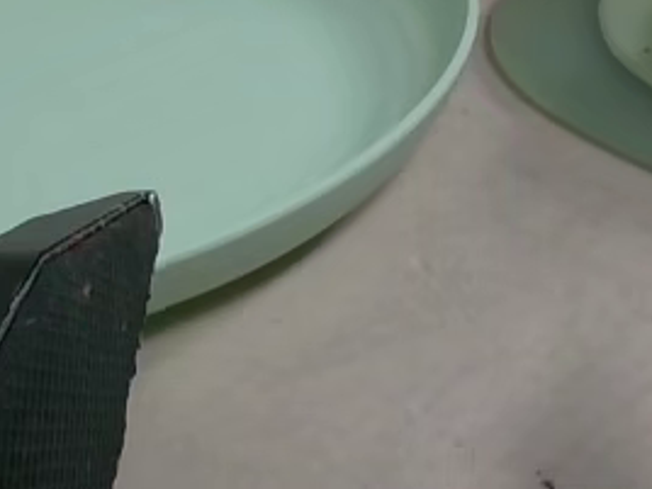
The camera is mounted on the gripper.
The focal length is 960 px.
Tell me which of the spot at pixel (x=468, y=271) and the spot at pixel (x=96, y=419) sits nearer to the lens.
spot at pixel (x=96, y=419)

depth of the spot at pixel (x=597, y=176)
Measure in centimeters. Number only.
19

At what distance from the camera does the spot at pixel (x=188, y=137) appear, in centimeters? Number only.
21

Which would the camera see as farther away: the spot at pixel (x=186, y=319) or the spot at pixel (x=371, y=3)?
spot at pixel (x=371, y=3)

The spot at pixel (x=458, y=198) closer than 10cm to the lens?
no

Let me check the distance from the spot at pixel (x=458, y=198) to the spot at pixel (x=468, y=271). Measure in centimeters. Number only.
2

